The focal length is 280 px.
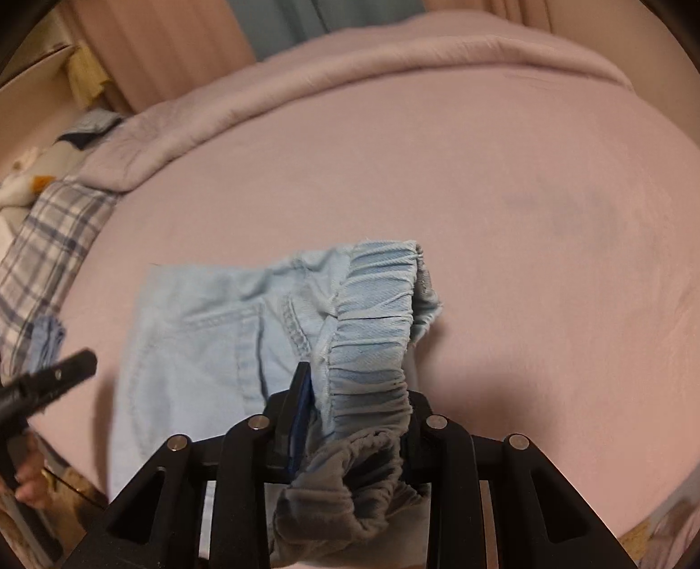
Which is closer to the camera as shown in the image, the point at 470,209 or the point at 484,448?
the point at 484,448

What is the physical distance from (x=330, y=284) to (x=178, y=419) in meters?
0.140

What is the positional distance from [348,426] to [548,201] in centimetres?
19.8

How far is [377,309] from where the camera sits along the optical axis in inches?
4.22

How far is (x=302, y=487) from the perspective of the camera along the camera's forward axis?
6.1cm

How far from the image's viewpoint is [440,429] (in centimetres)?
7.2

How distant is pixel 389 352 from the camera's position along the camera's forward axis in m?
0.096

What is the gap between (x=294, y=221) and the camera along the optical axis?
0.233 m

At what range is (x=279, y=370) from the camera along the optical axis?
0.459 feet

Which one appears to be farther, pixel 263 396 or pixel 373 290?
pixel 263 396

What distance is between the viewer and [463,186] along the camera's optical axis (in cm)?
19.6

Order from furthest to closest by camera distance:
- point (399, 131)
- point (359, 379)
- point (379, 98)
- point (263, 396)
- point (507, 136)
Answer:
1. point (379, 98)
2. point (399, 131)
3. point (507, 136)
4. point (263, 396)
5. point (359, 379)

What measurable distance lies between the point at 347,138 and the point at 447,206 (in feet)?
0.588

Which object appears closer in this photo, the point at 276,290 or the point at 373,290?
the point at 373,290

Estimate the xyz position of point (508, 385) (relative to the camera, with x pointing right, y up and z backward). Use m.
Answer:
(0.075, -0.046, -0.109)

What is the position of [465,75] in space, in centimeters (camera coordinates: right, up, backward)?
(20.4, 37.7, -35.8)

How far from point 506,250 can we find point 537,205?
0.055m

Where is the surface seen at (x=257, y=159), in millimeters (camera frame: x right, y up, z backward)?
(-131, 180, -352)

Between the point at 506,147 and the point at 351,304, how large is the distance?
226 millimetres

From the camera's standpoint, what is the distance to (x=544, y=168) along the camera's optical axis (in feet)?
0.592

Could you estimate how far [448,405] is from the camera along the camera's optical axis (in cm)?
11.5

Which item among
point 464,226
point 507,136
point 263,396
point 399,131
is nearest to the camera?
point 263,396

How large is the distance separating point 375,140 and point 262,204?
142 mm
